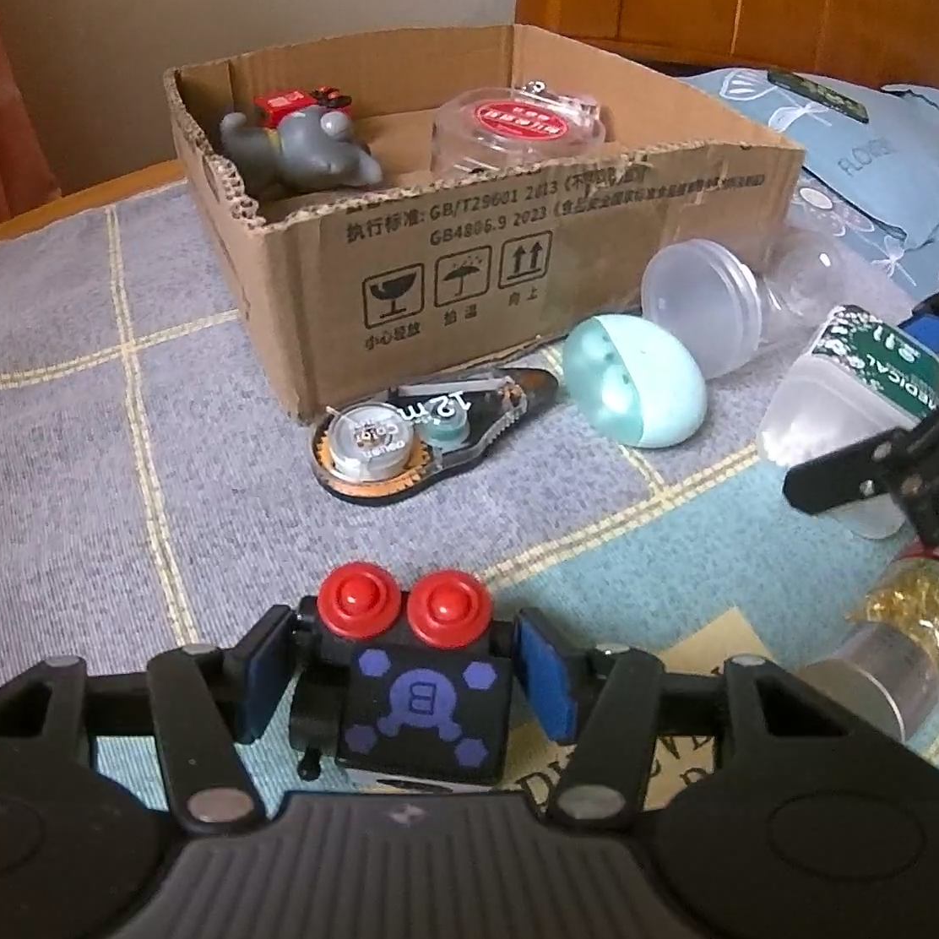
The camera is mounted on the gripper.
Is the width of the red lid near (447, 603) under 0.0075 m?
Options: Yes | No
No
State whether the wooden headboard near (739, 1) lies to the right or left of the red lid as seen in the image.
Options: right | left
right
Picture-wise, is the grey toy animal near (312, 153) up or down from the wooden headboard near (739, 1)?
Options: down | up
down
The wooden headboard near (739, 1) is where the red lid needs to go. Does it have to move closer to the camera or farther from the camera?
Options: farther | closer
farther
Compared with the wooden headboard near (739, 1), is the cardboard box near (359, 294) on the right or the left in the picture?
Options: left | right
left
